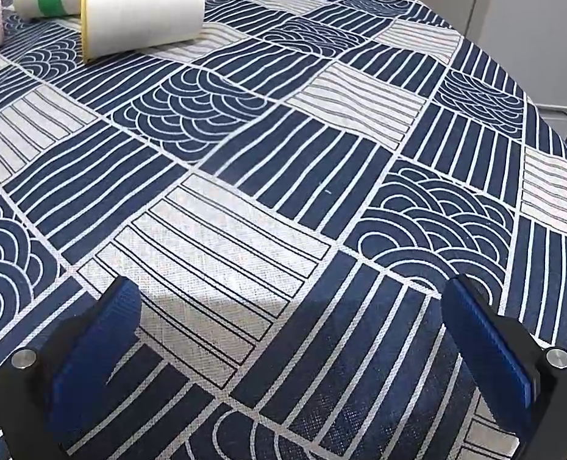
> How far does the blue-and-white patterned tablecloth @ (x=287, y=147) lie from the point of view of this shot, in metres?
I'd say 0.188 m.
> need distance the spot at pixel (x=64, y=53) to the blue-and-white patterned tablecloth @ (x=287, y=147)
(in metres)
Looks like 0.215 m.
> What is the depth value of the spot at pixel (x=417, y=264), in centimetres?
Approximately 14.9 cm.
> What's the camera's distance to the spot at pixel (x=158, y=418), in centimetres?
I'd estimate 10.2 cm.
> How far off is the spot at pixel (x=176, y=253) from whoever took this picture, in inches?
Somewhere near 5.6 in.
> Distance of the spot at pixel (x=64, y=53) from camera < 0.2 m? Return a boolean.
False
